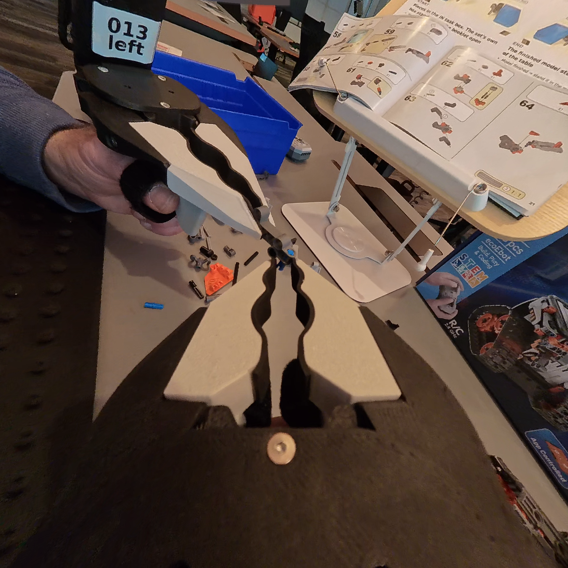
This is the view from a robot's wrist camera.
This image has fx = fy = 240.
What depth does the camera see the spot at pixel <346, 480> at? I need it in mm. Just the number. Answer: 45
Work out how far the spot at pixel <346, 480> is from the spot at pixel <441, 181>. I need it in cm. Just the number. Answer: 29.5
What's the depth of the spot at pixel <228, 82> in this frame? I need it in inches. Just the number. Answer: 19.4
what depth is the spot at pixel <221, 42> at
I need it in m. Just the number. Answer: 1.438
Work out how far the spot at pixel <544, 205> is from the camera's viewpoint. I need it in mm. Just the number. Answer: 232
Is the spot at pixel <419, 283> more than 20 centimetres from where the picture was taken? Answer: yes
